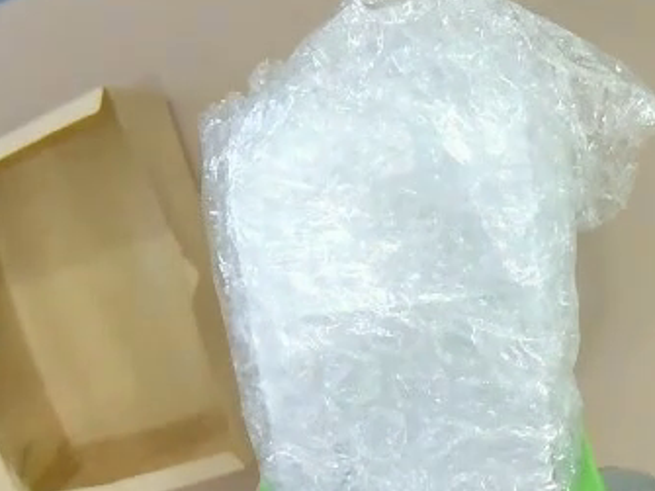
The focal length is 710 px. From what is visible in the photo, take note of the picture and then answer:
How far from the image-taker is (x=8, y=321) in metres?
0.518

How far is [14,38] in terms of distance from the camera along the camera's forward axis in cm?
50.5

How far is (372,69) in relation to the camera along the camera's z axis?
0.096 meters

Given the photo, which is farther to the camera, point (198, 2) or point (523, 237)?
point (198, 2)

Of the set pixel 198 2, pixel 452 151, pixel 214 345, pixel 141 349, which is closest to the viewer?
pixel 452 151

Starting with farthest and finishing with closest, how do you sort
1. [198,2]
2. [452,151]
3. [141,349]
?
[141,349] → [198,2] → [452,151]

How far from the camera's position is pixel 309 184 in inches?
3.89

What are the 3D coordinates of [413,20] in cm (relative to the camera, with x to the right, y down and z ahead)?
(1.1, -3.1, 9.5)

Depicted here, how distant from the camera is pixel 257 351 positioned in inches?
4.13

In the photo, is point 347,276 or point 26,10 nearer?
point 347,276

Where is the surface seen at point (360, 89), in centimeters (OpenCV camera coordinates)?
(0.4, -2.1, 9.6)

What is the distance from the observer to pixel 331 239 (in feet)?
0.325

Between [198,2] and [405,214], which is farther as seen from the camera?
[198,2]

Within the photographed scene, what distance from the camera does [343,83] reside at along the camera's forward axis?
0.317 ft

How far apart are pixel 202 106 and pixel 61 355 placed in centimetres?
22.1

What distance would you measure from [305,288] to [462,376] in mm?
26

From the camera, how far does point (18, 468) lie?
18.40 inches

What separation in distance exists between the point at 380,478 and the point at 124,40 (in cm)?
45.2

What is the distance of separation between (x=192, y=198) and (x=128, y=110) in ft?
0.264

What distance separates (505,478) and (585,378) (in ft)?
1.279

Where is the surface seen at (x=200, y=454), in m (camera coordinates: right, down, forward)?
(-0.084, 0.134, 0.442)

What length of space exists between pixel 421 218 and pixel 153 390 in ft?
1.503

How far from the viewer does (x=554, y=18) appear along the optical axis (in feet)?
1.410
